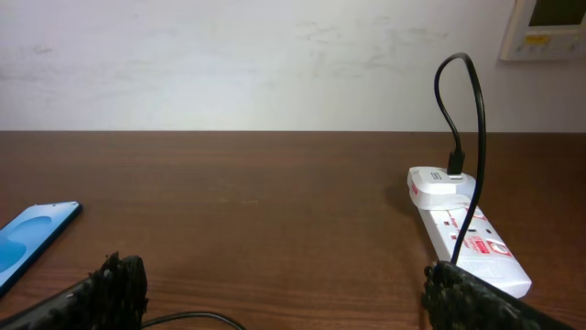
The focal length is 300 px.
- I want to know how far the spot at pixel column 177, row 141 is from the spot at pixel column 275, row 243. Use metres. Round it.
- They're about 0.36 metres apart.
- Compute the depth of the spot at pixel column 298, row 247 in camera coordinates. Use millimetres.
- Close to 338 millimetres.
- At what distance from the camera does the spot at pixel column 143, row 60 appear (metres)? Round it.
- It's 0.58 metres away.
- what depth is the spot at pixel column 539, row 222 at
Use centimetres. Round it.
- Close to 36 centimetres.
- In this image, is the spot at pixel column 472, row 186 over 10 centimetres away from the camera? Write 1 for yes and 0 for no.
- 1
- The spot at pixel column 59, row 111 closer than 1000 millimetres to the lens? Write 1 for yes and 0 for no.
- 1
